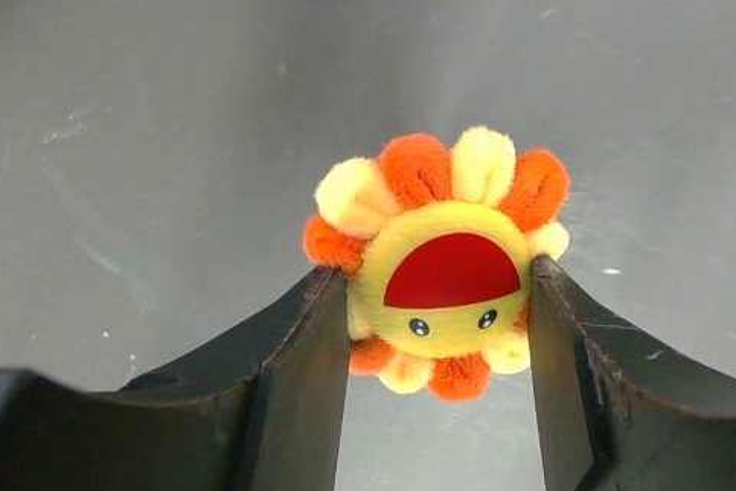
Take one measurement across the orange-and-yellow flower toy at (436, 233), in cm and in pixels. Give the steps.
Actual size ≈ 6.9 cm
Edge pixels: (387, 386), (471, 128)
Size in pixels = sqrt((471 - 387)^2 + (386 - 128)^2) = 271 px
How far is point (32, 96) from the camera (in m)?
0.191
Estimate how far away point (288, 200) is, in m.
0.209
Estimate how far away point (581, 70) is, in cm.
21.5
